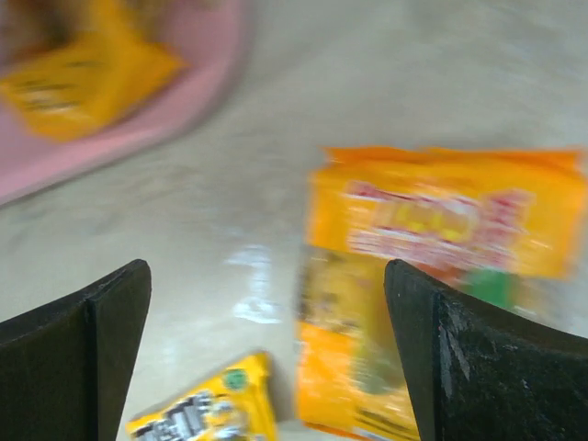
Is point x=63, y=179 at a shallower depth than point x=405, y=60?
nope
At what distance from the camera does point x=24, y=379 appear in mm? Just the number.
70
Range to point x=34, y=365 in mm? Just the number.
73
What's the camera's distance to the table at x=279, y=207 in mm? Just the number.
295
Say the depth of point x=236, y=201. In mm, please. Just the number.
304
